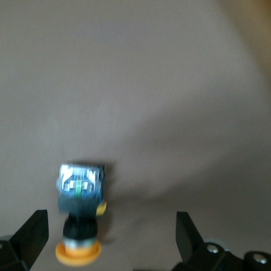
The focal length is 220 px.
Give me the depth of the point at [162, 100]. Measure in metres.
Estimated at 0.197 metres.
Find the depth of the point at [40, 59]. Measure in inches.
8.0 inches.
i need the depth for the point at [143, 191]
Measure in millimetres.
I'd say 202 millimetres.
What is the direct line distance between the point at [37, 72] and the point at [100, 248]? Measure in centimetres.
It's about 17.2 centimetres.
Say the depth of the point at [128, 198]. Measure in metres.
0.203 metres or so.
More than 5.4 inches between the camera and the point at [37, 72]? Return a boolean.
true
